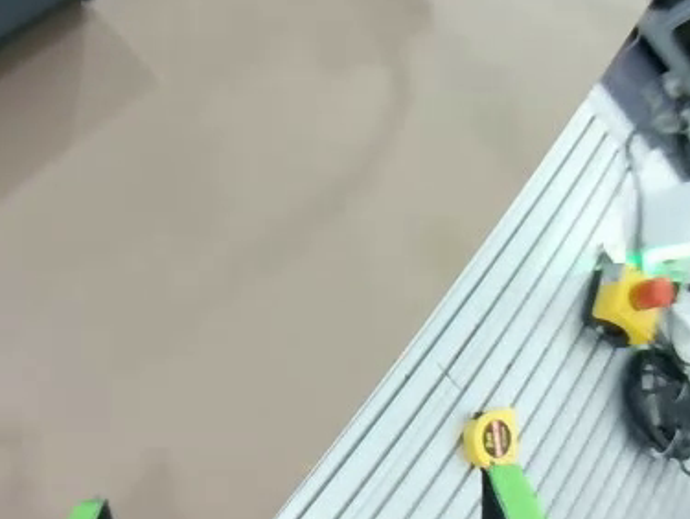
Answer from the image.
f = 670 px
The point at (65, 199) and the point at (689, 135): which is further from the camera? It's the point at (689, 135).
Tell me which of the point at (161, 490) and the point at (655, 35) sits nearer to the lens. That would be the point at (161, 490).
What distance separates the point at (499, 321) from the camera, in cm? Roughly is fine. Maybe 73 centimetres.
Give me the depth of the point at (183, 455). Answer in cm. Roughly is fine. Looks like 40 centimetres.
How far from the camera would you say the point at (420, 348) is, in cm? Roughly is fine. The depth is 67 centimetres.
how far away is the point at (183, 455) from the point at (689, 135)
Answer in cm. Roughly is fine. About 256 centimetres, straight-line.
